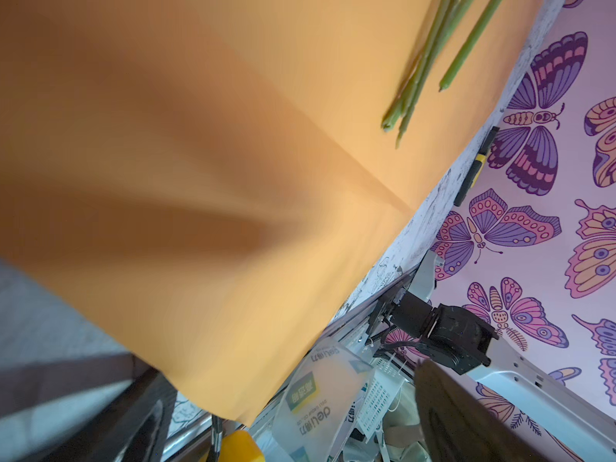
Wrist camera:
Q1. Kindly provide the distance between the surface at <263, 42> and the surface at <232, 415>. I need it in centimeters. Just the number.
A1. 19

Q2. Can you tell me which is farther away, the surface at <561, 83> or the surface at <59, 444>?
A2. surface at <561, 83>

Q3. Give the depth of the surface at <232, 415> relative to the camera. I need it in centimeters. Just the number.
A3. 16

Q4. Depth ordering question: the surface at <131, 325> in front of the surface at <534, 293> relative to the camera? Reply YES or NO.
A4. YES.

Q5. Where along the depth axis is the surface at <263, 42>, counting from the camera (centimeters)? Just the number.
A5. 6

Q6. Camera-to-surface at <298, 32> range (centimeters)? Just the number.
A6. 7

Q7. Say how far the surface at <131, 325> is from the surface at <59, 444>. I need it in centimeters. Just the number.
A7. 4

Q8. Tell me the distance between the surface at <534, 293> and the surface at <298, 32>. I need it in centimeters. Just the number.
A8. 80

